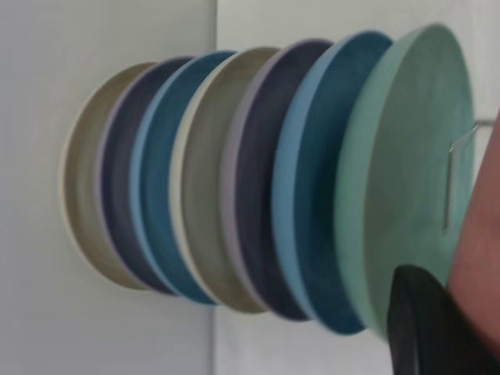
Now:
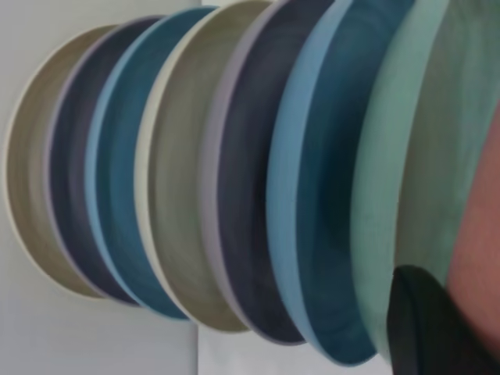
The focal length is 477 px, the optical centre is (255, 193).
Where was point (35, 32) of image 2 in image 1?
[84, 67]
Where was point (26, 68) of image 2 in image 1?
[76, 97]
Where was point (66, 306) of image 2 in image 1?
[101, 298]
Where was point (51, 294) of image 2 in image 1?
[89, 287]
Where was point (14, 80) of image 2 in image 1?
[66, 107]
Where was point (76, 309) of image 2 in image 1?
[109, 301]
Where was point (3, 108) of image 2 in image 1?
[57, 129]
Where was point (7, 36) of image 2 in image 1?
[61, 70]
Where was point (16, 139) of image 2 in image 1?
[70, 155]
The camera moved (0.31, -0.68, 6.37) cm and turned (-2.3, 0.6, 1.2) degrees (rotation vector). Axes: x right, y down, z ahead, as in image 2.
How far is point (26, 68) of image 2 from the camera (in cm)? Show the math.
Match in image 1: (76, 97)
Lens distortion: small
With the camera's turn undone = (76, 97) rotated by (2.3, -0.6, -1.2) degrees = (66, 80)
Parallax in x = 66 - 26 = 40 px
Pixels from centre = 66 - 255 = -189 px
Depth = (focal length * move right - pixels from centre * move ahead) / parallax = (477 * 0.31 - (-189) * 6.37) / 40 = (147.87 - (-1203.93)) / 40 = 1351.8 / 40 = 33.8 cm
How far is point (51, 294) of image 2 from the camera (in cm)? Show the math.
Match in image 1: (89, 287)
Lens distortion: small
With the camera's turn undone = (89, 287) rotated by (2.3, -0.6, -1.2) degrees = (86, 271)
Parallax in x = 86 - 51 = 35 px
Pixels from centre = 86 - 255 = -169 px
Depth = (focal length * move right - pixels from centre * move ahead) / parallax = (477 * 0.31 - (-169) * 6.37) / 35 = (147.87 - (-1076.53)) / 35 = 1224.4 / 35 = 35.0 cm
